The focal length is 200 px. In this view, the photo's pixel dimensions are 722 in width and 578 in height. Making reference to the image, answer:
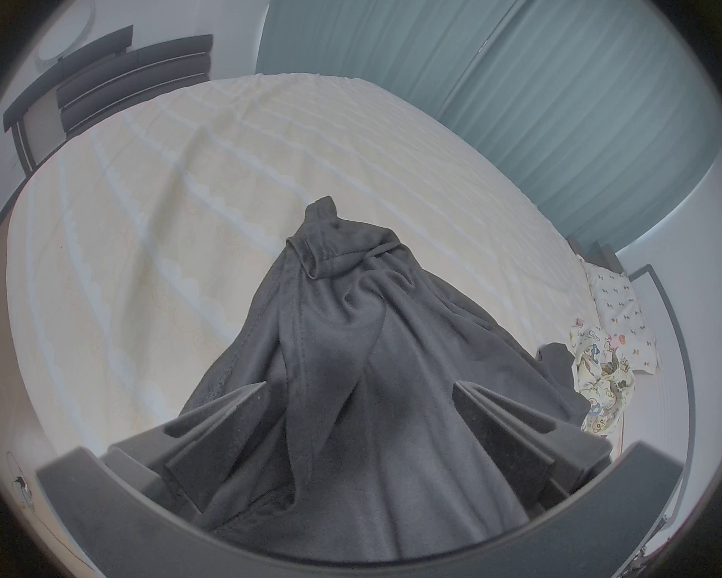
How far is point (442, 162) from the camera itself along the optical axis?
0.448 meters

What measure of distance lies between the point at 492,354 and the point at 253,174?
1.142 feet

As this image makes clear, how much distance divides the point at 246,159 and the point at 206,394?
0.258 metres

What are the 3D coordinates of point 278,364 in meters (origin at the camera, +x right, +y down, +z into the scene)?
(-0.056, 0.052, 0.126)

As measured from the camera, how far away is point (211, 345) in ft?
0.390

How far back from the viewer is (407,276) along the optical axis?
0.626 feet

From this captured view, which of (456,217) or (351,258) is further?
(456,217)

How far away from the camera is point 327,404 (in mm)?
119

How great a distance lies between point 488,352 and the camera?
20.2 cm

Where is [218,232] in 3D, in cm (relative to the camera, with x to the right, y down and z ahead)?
(-12.9, -5.2, 15.6)

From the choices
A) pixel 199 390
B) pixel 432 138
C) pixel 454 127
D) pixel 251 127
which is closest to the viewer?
pixel 199 390

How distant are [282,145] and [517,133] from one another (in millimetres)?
1437

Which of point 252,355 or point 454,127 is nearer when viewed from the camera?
point 252,355

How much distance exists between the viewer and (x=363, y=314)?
15.9 cm

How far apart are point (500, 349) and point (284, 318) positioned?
0.784 ft

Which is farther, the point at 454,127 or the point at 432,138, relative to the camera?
the point at 454,127

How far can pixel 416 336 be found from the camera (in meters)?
0.176

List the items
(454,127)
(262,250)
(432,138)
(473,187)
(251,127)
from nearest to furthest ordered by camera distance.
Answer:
1. (262,250)
2. (251,127)
3. (473,187)
4. (432,138)
5. (454,127)

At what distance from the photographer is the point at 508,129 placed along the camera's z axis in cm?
85.6

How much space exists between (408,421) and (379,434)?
0.090 ft

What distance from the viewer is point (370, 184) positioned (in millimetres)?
268

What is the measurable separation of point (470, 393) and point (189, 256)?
0.705ft

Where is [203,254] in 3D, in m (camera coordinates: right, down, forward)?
(-0.133, -0.029, 0.143)
